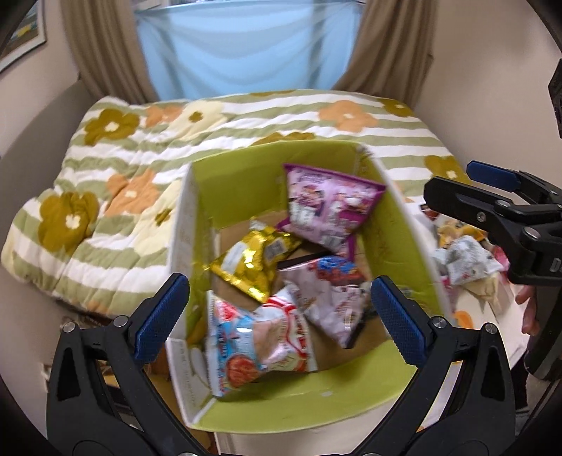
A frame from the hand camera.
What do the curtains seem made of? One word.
fabric

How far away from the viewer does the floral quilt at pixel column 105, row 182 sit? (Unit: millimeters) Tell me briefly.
Around 581 millimetres.

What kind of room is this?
It looks like a bedroom with a bed by a curtained window.

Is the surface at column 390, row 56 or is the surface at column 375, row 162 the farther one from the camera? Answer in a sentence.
The farther one is the surface at column 390, row 56.

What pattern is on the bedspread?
flowers and wavy stripes

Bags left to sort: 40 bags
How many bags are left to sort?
40 bags

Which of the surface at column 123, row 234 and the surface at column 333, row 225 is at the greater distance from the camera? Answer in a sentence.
The surface at column 123, row 234 sits farther back.

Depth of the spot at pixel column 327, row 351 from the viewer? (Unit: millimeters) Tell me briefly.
Roughly 232 millimetres.

